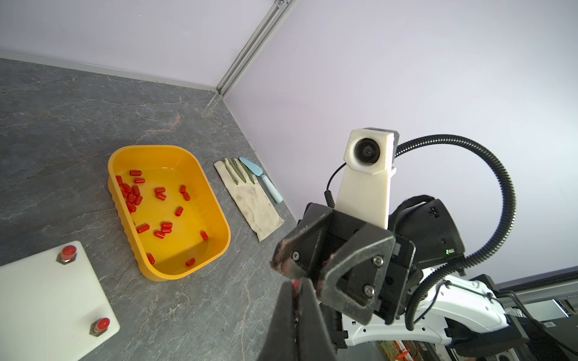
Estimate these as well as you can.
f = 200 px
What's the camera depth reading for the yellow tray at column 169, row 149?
43.4 centimetres.
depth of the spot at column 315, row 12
62.8 centimetres.
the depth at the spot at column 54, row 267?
21.2 centimetres.
